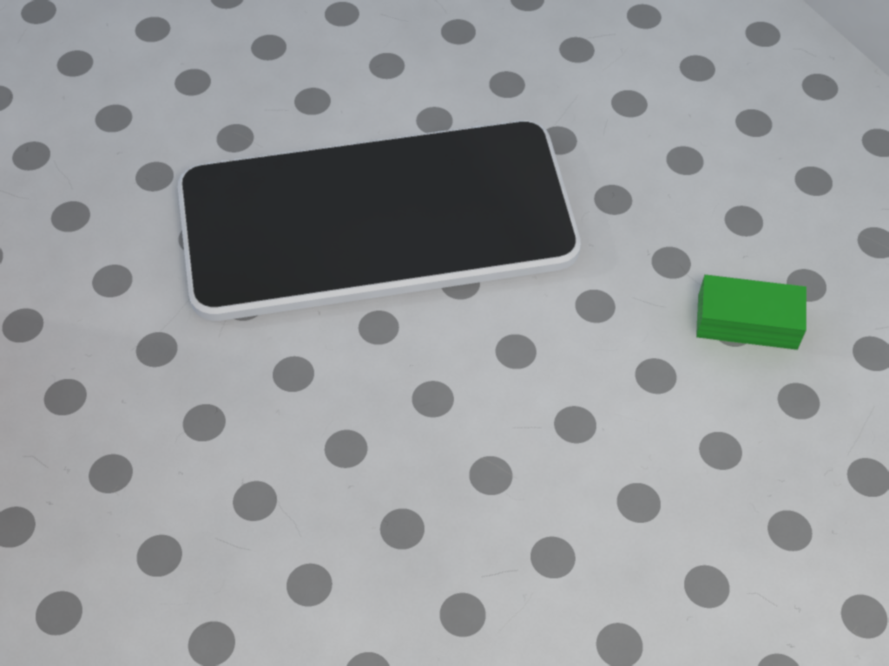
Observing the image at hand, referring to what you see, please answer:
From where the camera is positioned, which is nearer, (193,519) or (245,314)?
(193,519)

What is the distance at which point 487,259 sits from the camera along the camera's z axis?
1.749ft

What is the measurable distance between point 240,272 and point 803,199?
234 mm

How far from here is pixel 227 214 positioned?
0.54 m

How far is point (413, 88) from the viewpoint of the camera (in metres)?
0.59

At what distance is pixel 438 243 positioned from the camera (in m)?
0.54

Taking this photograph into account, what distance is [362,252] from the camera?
534 millimetres

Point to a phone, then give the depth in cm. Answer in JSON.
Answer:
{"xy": [373, 219], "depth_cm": 54.3}

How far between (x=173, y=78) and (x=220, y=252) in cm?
10.5

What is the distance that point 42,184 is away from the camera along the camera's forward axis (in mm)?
562

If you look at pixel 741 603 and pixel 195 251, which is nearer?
pixel 741 603

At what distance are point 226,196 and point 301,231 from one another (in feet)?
0.12

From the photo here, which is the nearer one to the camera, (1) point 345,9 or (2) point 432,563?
(2) point 432,563

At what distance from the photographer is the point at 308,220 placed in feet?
1.78

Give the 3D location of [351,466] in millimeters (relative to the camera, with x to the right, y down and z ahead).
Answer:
(-34, 49, 493)

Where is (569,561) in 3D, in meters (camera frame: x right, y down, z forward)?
(0.044, 0.080, 0.474)

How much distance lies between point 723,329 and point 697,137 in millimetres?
103

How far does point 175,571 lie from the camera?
0.47 metres
